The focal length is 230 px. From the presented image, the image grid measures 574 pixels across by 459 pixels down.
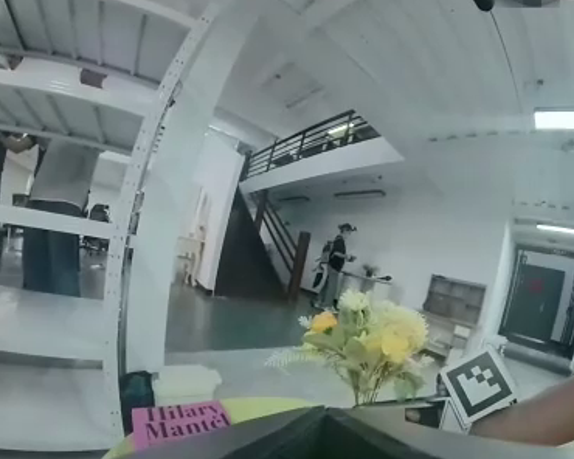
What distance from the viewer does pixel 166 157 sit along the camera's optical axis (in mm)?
1236

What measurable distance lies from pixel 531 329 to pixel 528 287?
3.491ft

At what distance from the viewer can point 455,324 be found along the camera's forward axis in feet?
8.431

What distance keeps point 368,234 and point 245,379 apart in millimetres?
3570

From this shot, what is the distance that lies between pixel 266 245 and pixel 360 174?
2.593m

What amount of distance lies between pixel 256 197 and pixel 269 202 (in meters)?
0.391

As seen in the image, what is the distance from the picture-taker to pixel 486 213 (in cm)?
287.2

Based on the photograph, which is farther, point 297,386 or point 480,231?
point 480,231

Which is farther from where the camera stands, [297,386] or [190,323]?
[190,323]

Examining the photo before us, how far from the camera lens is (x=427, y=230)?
3550 millimetres

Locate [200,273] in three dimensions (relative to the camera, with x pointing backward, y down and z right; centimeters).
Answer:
(-362.6, 65.4, -136.7)

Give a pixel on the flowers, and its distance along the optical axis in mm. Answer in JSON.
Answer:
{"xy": [365, 341], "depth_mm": 251}

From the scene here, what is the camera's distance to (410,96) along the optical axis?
83.95 inches

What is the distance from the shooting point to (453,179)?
124.87 inches

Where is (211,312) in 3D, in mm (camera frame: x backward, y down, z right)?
(-2597, 929, -901)

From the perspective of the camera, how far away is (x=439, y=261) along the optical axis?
321.8cm

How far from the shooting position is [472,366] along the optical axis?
0.535 ft

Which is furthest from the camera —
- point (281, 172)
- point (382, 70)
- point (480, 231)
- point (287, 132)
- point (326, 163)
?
point (287, 132)
